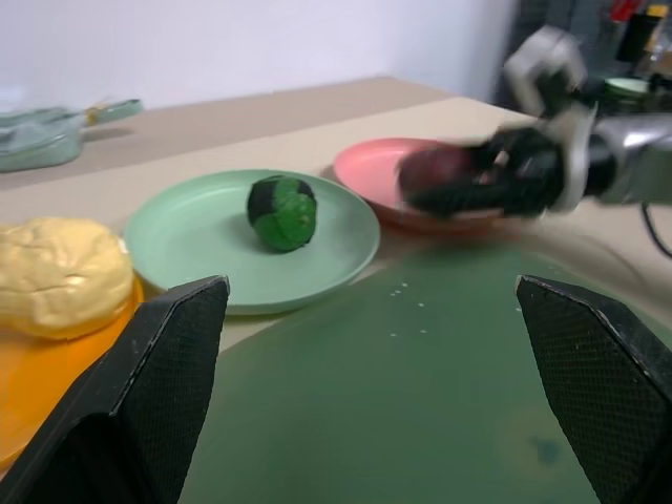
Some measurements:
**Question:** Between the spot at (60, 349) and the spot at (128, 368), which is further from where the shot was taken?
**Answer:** spot at (60, 349)

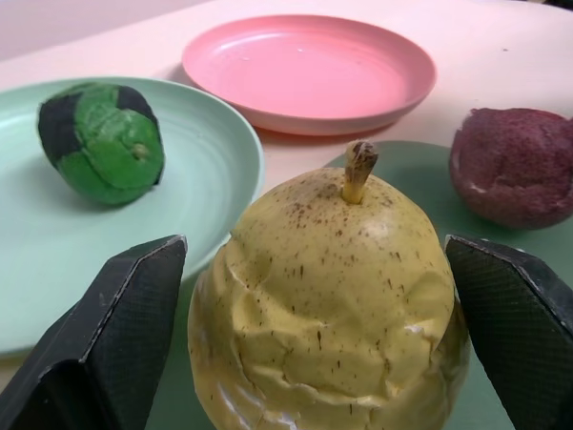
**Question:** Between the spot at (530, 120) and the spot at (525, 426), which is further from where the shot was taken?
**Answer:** spot at (530, 120)

